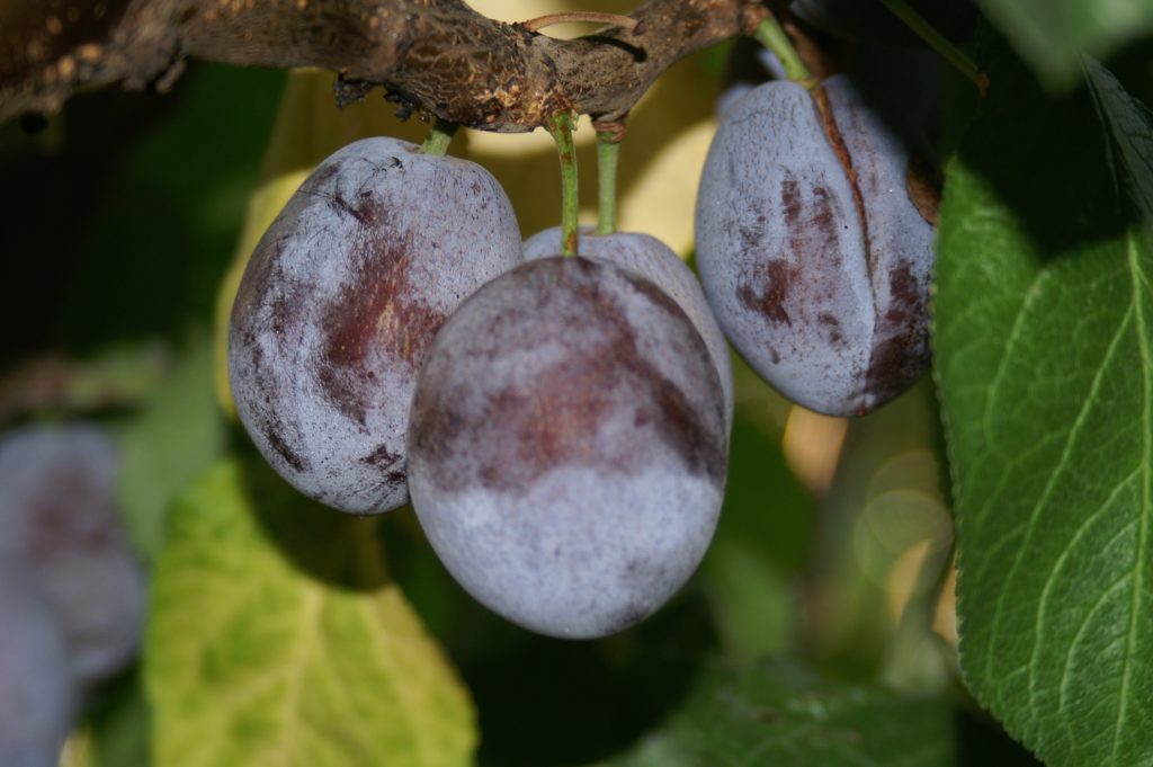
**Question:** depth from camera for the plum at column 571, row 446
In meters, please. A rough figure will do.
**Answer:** About 0.20 m

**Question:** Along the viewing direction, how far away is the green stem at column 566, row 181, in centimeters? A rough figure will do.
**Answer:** About 23 cm

